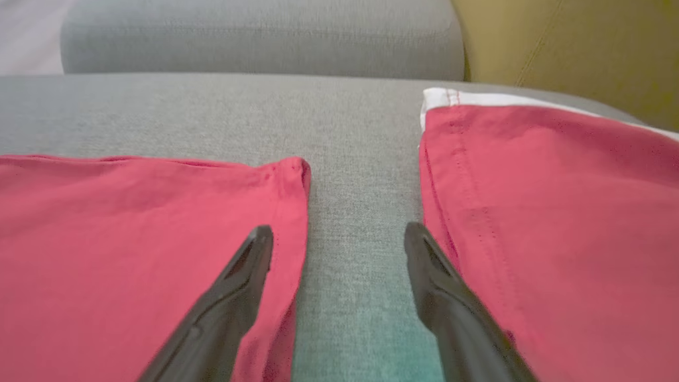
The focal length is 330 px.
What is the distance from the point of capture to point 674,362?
0.086 m

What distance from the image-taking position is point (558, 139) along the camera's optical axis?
0.154 m

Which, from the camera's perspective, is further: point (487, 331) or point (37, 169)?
point (37, 169)

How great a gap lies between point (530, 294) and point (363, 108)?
163mm

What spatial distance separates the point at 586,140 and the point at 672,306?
81 millimetres

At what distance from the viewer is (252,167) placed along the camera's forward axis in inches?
6.94

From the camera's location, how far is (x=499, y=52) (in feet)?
1.315

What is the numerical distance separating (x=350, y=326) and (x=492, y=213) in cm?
7.1

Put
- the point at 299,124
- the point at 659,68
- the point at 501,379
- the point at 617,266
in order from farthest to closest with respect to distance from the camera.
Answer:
the point at 659,68 > the point at 299,124 > the point at 617,266 > the point at 501,379

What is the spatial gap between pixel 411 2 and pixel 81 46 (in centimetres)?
42.1

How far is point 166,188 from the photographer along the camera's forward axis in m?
0.160

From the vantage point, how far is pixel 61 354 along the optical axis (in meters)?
0.108

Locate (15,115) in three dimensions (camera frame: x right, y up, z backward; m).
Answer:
(-0.213, 0.050, -0.206)

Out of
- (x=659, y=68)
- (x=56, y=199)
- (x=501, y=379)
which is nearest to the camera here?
(x=501, y=379)

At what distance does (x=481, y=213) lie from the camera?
0.429 ft

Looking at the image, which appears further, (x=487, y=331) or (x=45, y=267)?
(x=45, y=267)

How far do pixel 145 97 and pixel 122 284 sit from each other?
154mm

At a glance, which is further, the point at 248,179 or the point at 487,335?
the point at 248,179

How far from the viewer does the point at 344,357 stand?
0.116m

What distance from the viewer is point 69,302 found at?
12.1 cm

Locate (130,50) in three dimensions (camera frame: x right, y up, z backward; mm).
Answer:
(-258, 173, -402)

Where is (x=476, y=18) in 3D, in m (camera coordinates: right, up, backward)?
(0.185, 0.234, -0.453)

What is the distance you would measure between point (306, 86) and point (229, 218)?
0.142m
